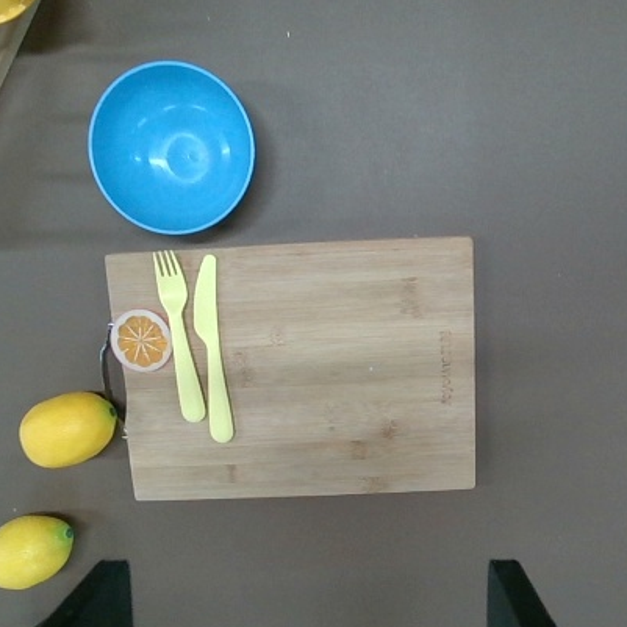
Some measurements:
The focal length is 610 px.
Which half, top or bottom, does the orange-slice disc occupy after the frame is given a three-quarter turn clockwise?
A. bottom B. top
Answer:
A
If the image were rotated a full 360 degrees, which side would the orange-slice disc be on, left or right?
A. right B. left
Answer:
B
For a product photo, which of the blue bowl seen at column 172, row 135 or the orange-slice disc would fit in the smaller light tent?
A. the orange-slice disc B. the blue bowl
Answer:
A
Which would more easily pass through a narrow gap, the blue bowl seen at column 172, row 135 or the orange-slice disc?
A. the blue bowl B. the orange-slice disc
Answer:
B
